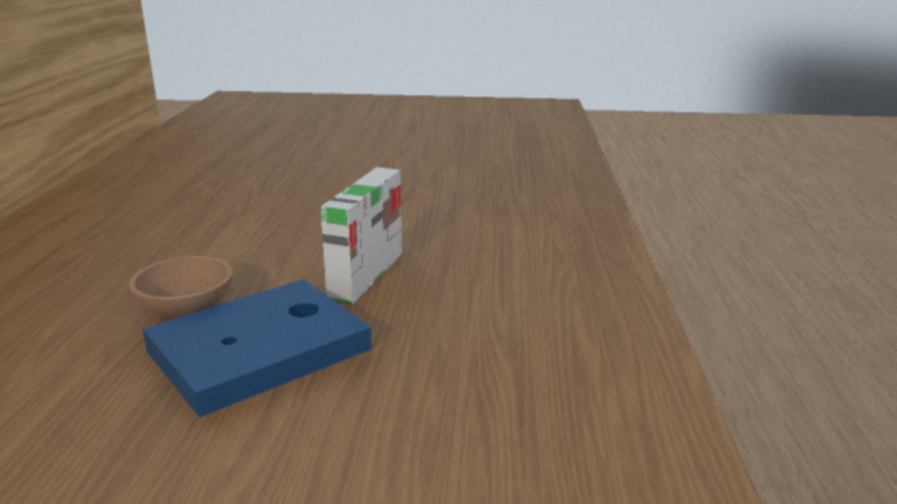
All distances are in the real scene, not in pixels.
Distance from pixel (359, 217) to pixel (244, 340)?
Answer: 5.9 inches
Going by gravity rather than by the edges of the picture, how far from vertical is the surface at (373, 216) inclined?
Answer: 0 deg
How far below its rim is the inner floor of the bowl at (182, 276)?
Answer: 1.0 inches
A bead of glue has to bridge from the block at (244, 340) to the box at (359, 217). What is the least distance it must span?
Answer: 0.6 inches
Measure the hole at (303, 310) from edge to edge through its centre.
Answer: 1.0 inches
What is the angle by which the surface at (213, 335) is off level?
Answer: 1 deg
